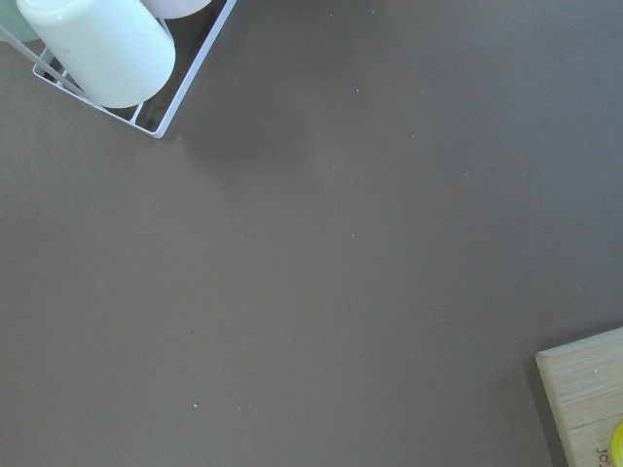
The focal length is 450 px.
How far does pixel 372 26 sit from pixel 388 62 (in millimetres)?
38

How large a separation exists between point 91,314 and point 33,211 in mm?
109

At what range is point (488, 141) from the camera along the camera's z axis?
0.412 metres

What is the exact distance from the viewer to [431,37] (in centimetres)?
42.2

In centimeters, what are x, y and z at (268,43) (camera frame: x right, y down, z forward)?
(-4.1, -18.1, 42.3)

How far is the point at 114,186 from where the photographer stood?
41.2 cm

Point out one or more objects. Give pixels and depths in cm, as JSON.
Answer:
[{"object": "cup rack", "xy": [194, 71], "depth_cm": 41.8}]

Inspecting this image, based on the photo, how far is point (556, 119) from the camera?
1.357 feet

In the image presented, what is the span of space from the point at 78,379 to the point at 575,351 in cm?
42.7

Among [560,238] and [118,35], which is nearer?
[118,35]

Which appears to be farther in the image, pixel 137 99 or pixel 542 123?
pixel 542 123

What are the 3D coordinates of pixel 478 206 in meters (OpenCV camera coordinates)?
(0.149, -0.026, 0.406)

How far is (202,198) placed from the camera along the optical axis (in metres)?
0.410

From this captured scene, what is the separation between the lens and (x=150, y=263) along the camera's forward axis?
1.327 ft

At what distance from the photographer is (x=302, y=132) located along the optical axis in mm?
415

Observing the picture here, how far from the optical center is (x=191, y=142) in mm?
415

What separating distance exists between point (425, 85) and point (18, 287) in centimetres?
41.1
